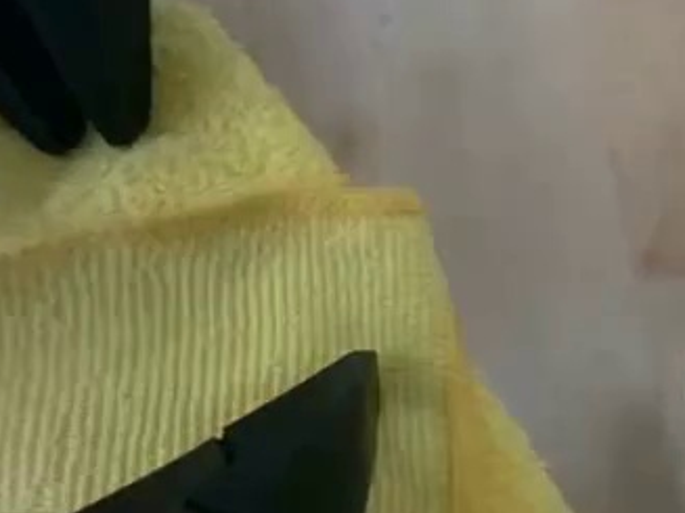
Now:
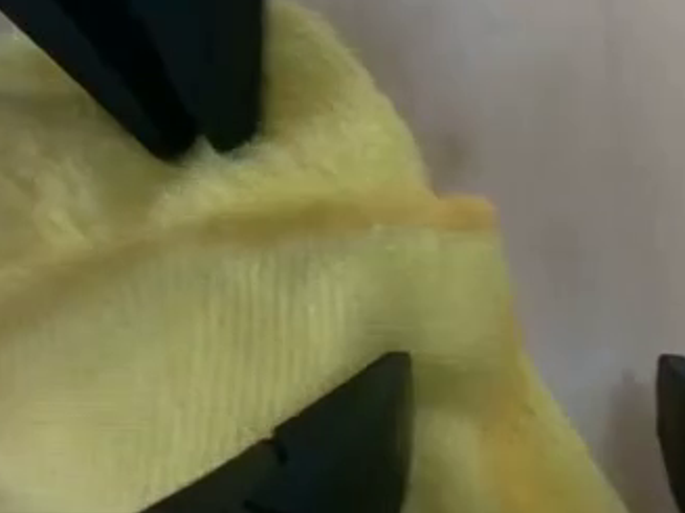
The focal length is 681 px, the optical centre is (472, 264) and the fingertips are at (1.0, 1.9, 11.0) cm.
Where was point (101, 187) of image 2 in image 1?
out of view
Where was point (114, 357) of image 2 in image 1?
[13, 350]
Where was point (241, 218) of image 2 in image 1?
[142, 212]
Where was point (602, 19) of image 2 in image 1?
[490, 17]
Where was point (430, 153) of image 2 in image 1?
[329, 145]
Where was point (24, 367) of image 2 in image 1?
out of view
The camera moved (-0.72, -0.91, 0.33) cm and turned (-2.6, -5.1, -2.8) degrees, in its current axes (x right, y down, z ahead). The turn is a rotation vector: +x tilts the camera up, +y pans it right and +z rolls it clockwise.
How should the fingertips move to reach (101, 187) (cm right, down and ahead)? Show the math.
In image 1: out of view, so can't triangulate
Estimated depth ≈ 11.2 cm
Right of the camera = (x - centre x) · depth / focal length = (101 - 472) · 11.2 / 681 = -6.1 cm
Down from the camera = (y - centre y) · depth / focal length = (187 - 264) · 11.2 / 681 = -1.3 cm
From the fingertips = (right, down, depth) - fingertips = (-6.1, -1.3, 11.2) - (1.0, 1.9, 11.0) = (-7.1, -3.2, 0.2) cm
Would closing now pinch that exact spot? no
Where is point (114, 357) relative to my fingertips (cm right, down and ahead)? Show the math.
In image 1: (13, 350)
Lens distortion: small
With the camera's turn undone = (13, 350) rotated by (2.6, 5.1, 2.8) degrees = (95, 295)
Shift in y = 295 - 357 = -62 px
Pixels from centre = 295 - 264 = 31 px
Depth = (focal length · move down - pixels from centre · move ahead) / shift = (681 · (-0.91) - 31 · 0.33) / (-62) = (-619.71 - 10.23) / (-62) = -629.94 / (-62) = 10.2 cm
Right of the camera = (x - centre x) · depth / focal length = (114 - 472) · 10.2 / 681 = -5.4 cm
Down from the camera = (y - centre y) · depth / focal length = (357 - 264) · 10.2 / 681 = 1.4 cm
From the fingertips = (right, down, depth) - fingertips = (-5.4, 1.4, 10.2) - (1.0, 1.9, 11.0) = (-6.4, -0.5, -0.8) cm
Would closing now pinch that exact spot? no
